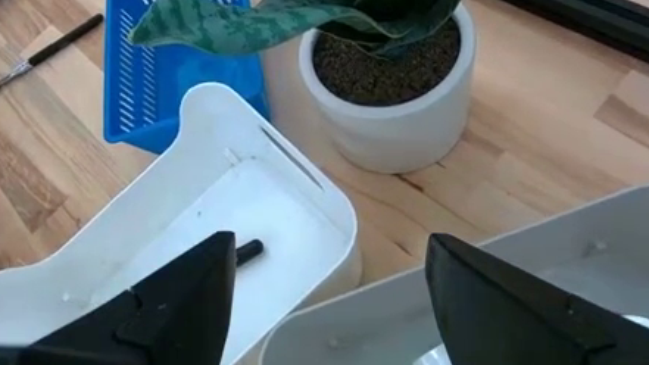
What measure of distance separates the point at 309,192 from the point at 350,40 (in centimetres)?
10.7

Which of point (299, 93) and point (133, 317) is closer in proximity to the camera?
point (133, 317)

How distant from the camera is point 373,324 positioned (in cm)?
26.2

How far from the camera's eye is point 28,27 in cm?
46.1

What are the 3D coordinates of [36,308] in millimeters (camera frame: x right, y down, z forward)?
(-178, 78, 282)

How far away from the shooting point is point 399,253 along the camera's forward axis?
0.292 metres

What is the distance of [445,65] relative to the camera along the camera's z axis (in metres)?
0.254

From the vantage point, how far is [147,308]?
0.067 meters

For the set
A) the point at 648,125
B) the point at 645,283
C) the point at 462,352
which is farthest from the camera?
the point at 648,125

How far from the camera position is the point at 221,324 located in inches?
3.65

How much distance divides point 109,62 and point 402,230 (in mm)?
233

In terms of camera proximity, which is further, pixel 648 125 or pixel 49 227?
pixel 49 227

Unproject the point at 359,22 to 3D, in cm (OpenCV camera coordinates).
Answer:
(1.3, -6.1, 18.2)

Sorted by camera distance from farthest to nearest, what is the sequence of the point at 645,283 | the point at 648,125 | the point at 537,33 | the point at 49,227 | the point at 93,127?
the point at 93,127, the point at 49,227, the point at 537,33, the point at 648,125, the point at 645,283

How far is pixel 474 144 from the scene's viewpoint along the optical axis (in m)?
0.308

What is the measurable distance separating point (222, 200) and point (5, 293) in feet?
0.462

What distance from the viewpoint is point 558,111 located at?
304 millimetres

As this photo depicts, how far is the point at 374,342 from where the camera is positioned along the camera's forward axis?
0.888 feet

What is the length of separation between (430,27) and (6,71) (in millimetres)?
435

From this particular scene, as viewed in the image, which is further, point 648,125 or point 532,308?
point 648,125

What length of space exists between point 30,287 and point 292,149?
182 millimetres

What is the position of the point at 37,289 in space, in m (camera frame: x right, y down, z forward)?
(-0.176, 0.066, 0.281)

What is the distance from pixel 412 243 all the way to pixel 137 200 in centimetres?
17.2
